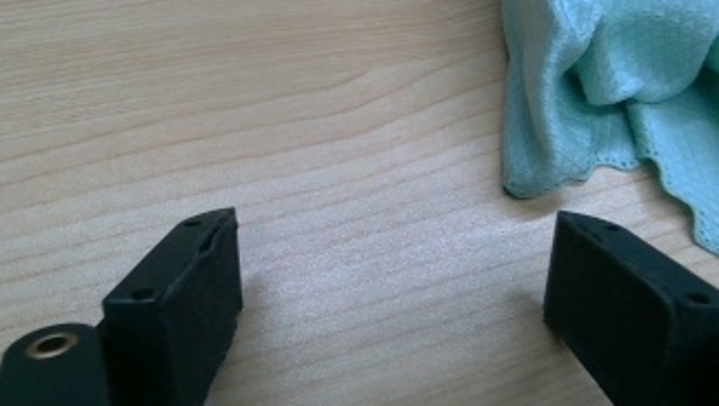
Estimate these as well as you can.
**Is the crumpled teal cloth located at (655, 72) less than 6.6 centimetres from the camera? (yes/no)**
No

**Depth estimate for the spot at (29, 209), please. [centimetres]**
11.5

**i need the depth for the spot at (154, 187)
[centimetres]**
11.9

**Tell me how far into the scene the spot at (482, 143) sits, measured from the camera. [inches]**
5.1

